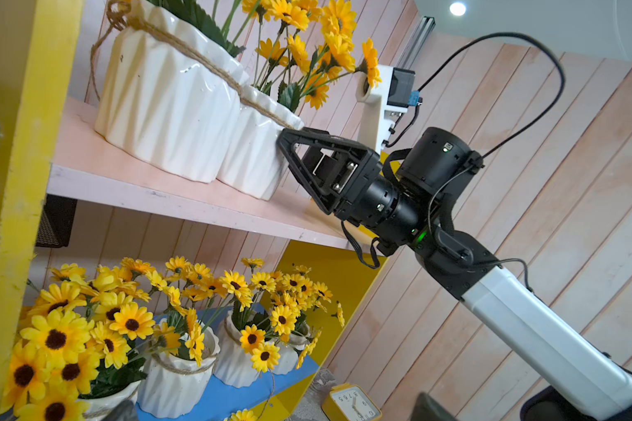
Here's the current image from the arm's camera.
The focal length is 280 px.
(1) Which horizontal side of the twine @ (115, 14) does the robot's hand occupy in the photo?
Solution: Right.
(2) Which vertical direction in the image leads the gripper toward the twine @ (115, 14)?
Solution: Up.
